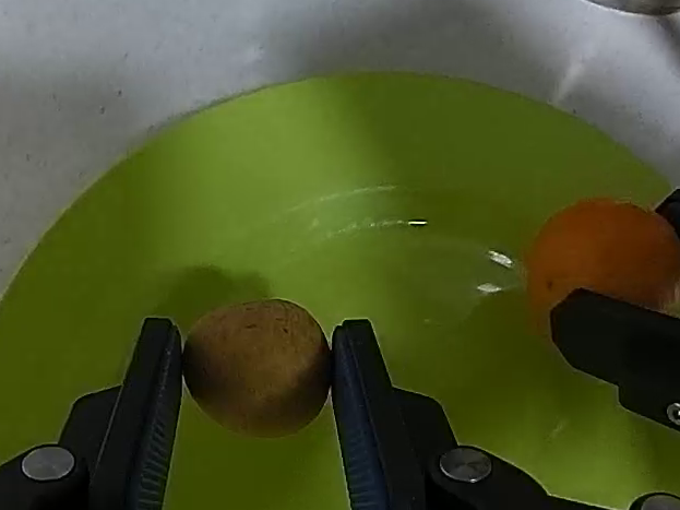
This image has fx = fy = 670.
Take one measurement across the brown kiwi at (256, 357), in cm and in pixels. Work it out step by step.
True size ~ 2.6 cm
Edges: (247, 300), (269, 438)
Size in the image = sqrt((269 - 247)**2 + (438 - 300)**2) = 140 px
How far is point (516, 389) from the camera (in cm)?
15.6
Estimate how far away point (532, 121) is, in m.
0.184
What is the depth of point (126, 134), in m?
0.201
